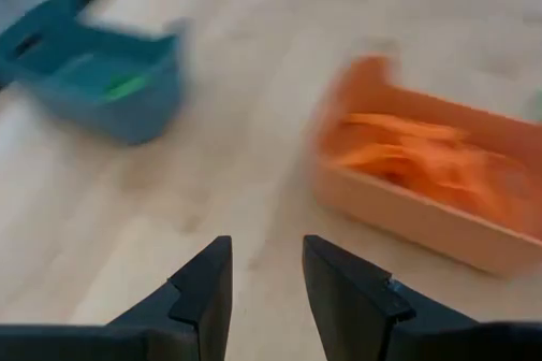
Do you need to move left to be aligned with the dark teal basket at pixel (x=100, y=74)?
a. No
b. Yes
b. Yes
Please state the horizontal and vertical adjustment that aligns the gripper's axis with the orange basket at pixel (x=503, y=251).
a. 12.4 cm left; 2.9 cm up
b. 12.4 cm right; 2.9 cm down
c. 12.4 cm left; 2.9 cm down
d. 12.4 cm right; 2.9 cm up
b. 12.4 cm right; 2.9 cm down
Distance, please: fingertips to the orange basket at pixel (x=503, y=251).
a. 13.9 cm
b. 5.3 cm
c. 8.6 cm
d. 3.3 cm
a. 13.9 cm
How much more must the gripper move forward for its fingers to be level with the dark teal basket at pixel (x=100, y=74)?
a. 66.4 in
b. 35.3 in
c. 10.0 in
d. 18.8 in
c. 10.0 in
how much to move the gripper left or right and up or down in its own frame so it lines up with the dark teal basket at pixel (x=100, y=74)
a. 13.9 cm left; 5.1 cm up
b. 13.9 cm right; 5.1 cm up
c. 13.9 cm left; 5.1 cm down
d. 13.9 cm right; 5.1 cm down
a. 13.9 cm left; 5.1 cm up
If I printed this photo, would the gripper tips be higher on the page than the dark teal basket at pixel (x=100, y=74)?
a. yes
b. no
b. no
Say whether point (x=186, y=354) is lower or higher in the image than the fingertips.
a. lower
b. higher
a. lower
